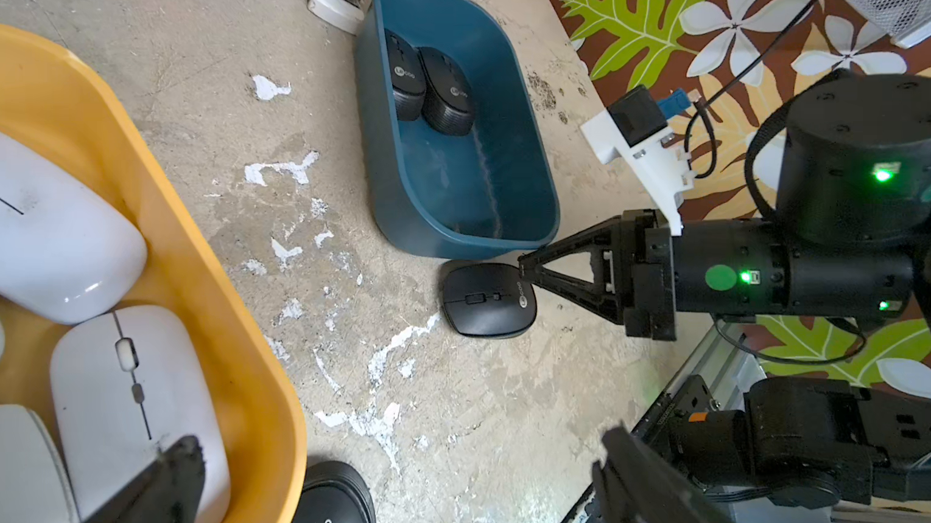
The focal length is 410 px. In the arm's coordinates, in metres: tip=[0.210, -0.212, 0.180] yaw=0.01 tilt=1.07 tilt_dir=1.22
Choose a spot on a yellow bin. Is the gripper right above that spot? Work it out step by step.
Yellow bin: pixel (51, 76)
Going straight down, the gripper lands at: (261, 459)
Error right in the picture: about -0.126 m
Error up in the picture: about 0.148 m
Picture right, in the arm's axes = (cos(yaw), sin(yaw)) = (cos(0.01), sin(0.01)) = (1.000, 0.010)
Picture up, in the arm's axes = (-sin(yaw), cos(yaw)) = (-0.010, 1.000)
Move = error right * picture right + error up * picture up = -0.126 * (1.000, 0.010) + 0.148 * (-0.010, 1.000) = (-0.127, 0.147) m
New position = tip + move = (0.210, -0.212) + (-0.127, 0.147) = (0.083, -0.065) m
Length of the move = sqrt((-0.127)^2 + 0.147^2) = 0.194 m
Lined up (within 0.02 m)? 0.194 >= 0.02, so no
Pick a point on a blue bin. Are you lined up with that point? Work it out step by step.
Blue bin: pixel (462, 197)
Going straight down, the gripper lands at: (261, 459)
Error right in the picture: about 0.163 m
Error up in the picture: about 0.209 m
Picture right, in the arm's axes = (cos(yaw), sin(yaw)) = (cos(0.01), sin(0.01)) = (1.000, 0.010)
Picture up, in the arm's axes = (-sin(yaw), cos(yaw)) = (-0.010, 1.000)
Move = error right * picture right + error up * picture up = 0.163 * (1.000, 0.010) + 0.209 * (-0.010, 1.000) = (0.161, 0.211) m
New position = tip + move = (0.210, -0.212) + (0.161, 0.211) = (0.371, -0.001) m
Length of the move = sqrt(0.161^2 + 0.211^2) = 0.265 m
Lined up (within 0.02 m)? 0.265 >= 0.02, so no
